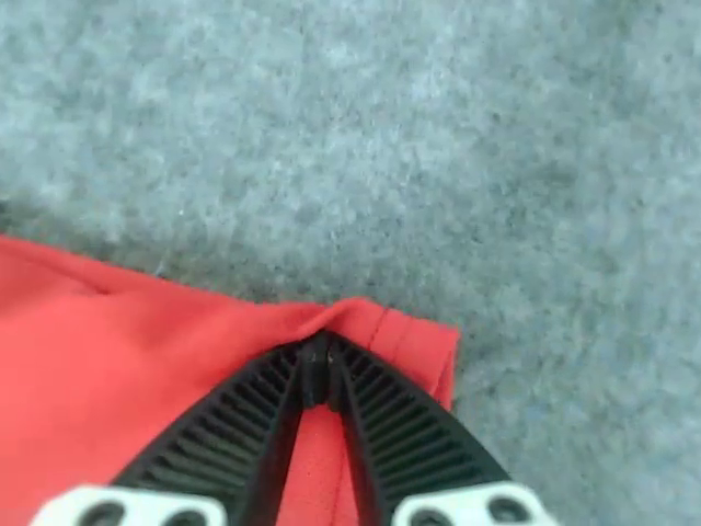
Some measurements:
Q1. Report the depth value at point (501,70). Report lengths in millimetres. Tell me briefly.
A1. 128 millimeters from the camera.

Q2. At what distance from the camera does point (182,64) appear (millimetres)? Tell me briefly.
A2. Looks like 119 millimeters.

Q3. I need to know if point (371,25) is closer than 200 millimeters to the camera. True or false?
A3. True.

